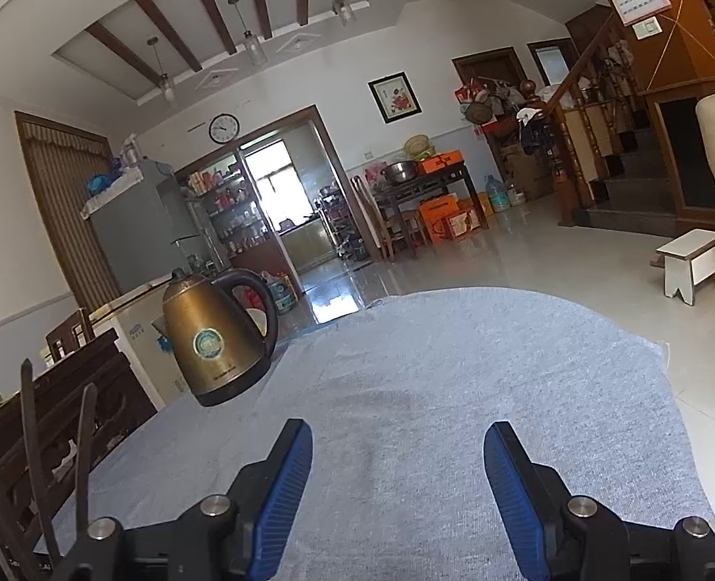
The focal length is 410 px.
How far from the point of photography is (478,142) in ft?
15.410

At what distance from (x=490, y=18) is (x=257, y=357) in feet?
18.573

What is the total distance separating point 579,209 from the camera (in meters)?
2.782

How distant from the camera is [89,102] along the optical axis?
9.163 ft

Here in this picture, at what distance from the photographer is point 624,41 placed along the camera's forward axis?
8.321 ft

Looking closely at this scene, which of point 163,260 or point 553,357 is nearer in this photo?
point 553,357

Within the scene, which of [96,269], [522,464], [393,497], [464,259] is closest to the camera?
[522,464]

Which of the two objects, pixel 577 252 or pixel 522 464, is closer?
pixel 522 464

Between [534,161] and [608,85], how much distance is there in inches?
67.66

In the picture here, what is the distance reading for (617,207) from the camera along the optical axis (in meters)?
2.390

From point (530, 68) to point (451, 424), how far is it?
5799 millimetres

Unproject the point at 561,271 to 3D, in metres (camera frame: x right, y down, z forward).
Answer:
(1.189, -0.130, 2.156)

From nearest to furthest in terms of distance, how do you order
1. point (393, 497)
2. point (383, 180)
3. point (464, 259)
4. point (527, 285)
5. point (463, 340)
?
1. point (393, 497)
2. point (463, 340)
3. point (527, 285)
4. point (464, 259)
5. point (383, 180)

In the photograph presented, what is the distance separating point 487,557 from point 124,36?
356.5 centimetres

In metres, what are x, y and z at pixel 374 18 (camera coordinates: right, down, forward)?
(0.126, -3.202, 3.954)

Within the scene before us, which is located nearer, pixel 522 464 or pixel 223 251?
pixel 522 464

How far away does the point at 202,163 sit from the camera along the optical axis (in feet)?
14.406

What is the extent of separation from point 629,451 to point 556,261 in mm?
2389

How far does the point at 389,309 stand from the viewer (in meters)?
0.745

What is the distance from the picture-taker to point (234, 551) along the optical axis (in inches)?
2.56

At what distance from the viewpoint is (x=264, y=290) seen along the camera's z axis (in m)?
0.724

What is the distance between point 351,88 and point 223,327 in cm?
453.4

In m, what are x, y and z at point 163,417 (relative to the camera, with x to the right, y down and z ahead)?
(-0.395, 0.245, 0.720)
